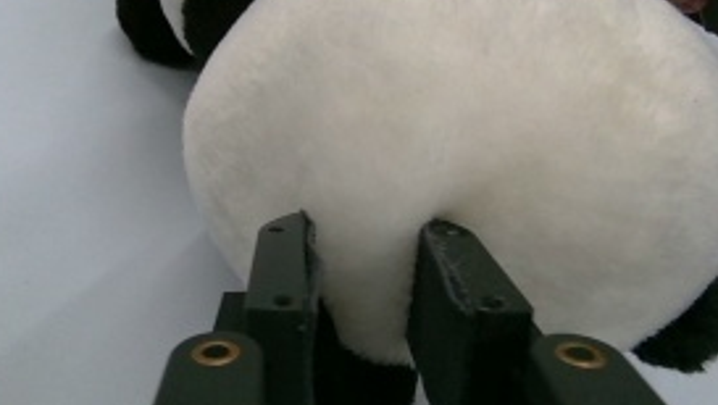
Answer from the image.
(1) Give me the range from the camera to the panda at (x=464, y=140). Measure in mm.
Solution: It's about 97 millimetres away.
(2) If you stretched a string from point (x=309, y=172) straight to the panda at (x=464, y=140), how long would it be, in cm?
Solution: Looks like 3 centimetres.
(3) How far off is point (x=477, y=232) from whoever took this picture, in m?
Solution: About 0.10 metres from the camera.
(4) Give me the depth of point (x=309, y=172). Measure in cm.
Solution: About 10 centimetres.
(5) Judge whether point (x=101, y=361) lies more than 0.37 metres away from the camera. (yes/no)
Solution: no
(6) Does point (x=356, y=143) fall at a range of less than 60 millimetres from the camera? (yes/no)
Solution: no
